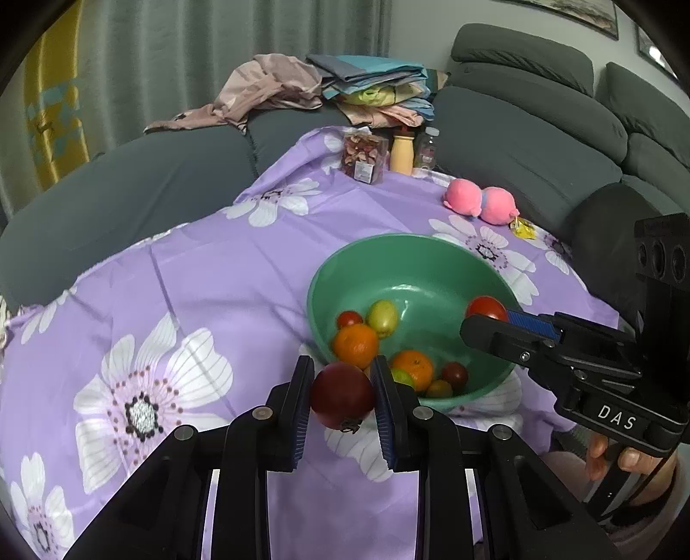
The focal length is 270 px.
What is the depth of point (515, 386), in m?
0.244
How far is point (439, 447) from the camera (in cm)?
6.1
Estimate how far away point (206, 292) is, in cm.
33.1
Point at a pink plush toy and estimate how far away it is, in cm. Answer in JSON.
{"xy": [480, 200], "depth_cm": 51.3}
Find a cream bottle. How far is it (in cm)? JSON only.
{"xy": [403, 153], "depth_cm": 66.8}
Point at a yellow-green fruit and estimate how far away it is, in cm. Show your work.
Position in the image: (382, 318)
Edge pixels: (372, 304), (395, 330)
Apparent size = √((395 − 372)² + (330 − 304)²) = 35 px
Real size ≈ 3.6 cm
Depth = focal length × real size ÷ apparent size = 270 × 3.6 ÷ 35 = 27.8 cm
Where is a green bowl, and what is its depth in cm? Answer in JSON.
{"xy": [413, 259], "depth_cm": 31.4}
